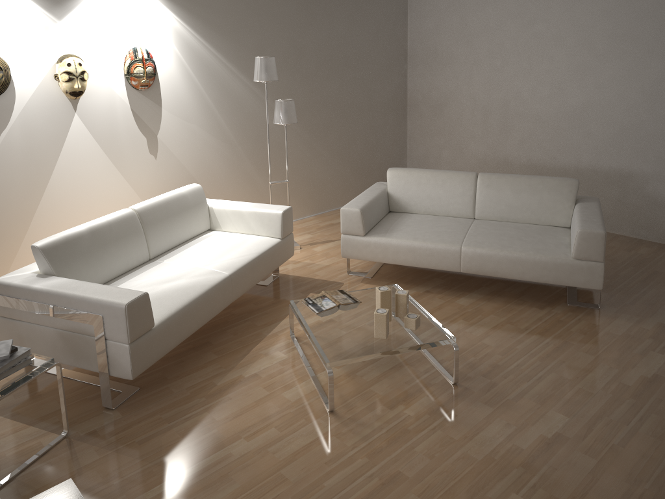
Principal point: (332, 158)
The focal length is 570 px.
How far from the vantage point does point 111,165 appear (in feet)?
14.5

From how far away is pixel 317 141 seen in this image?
588 cm

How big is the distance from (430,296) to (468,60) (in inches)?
118

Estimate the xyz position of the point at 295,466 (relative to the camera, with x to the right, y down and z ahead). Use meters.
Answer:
(-0.16, 1.29, 2.39)

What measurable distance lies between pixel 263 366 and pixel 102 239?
1.20 m

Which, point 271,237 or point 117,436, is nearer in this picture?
point 117,436

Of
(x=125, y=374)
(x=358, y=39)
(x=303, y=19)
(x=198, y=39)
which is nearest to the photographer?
(x=125, y=374)

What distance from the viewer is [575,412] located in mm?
2700

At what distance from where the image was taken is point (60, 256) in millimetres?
3073

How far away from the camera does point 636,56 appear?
4.86 meters

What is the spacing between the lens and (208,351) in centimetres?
331

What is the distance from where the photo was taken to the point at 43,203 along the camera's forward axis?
13.5 feet

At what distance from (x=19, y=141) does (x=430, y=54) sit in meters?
4.25

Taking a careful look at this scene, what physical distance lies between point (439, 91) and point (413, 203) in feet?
7.29

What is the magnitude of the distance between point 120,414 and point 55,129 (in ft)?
7.27

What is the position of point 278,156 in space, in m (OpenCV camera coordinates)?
(-0.53, -0.02, 5.55)

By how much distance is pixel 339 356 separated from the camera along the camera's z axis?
2.77 m

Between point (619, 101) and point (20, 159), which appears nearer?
point (20, 159)

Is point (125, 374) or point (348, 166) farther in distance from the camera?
point (348, 166)

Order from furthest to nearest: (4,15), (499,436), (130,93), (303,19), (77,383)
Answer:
1. (303,19)
2. (130,93)
3. (4,15)
4. (77,383)
5. (499,436)

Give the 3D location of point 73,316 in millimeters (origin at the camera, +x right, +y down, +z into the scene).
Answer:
(-1260, 765, 2762)

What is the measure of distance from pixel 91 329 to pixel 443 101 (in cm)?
462

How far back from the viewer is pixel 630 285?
4092 mm
